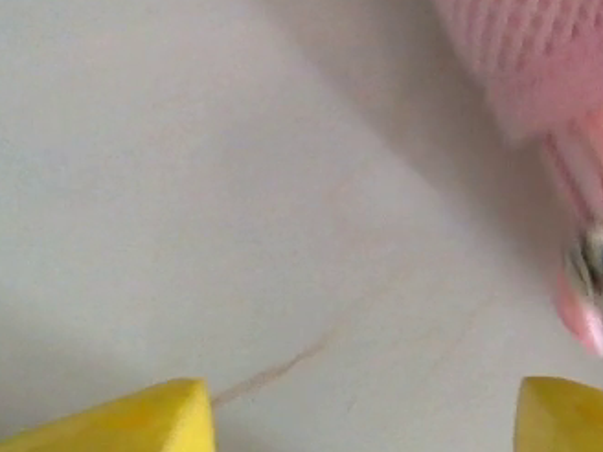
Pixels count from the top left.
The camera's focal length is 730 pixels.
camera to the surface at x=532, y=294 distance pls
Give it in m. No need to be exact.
Close to 0.15 m.
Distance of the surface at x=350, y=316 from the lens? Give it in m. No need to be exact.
Around 0.15 m.
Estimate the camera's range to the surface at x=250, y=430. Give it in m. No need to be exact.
I'd say 0.15 m.
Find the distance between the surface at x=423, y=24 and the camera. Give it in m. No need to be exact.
Roughly 0.14 m from the viewpoint.
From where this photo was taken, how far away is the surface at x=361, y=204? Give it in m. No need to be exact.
Its depth is about 0.15 m.
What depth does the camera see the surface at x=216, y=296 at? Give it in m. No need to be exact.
The camera is 0.15 m from the surface at x=216, y=296.
